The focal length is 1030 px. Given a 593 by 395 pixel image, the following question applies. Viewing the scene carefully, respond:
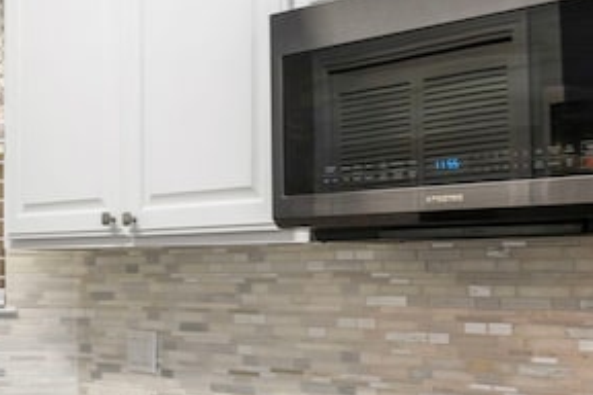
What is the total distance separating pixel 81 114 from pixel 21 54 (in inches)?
11.7

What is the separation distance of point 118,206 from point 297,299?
18.2 inches

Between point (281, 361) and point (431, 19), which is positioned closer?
point (431, 19)

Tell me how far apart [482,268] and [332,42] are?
21.7 inches

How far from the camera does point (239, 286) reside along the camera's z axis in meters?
2.50

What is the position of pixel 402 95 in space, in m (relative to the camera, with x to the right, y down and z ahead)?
(0.18, -0.17, 1.78)

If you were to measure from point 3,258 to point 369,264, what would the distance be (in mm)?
1216

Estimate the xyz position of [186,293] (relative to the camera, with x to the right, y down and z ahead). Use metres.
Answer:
(-0.28, 0.24, 2.62)

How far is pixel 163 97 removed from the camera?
2240 mm

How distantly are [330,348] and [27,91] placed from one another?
0.99m

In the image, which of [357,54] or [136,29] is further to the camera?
[136,29]

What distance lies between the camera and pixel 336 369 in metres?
2.29

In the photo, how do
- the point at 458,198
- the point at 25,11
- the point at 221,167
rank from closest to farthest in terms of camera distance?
1. the point at 458,198
2. the point at 221,167
3. the point at 25,11

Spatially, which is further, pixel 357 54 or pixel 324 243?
pixel 324 243

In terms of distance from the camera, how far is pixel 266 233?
6.81 feet

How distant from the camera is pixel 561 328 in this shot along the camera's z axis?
1.95m

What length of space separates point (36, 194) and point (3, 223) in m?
0.46

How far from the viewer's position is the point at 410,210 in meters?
1.75

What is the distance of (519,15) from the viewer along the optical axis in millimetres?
1651

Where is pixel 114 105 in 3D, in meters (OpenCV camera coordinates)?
(-0.42, -0.21, 2.35)

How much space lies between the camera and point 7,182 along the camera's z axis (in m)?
2.62

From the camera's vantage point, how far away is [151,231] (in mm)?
2267

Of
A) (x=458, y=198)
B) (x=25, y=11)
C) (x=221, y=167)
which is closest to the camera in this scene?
(x=458, y=198)
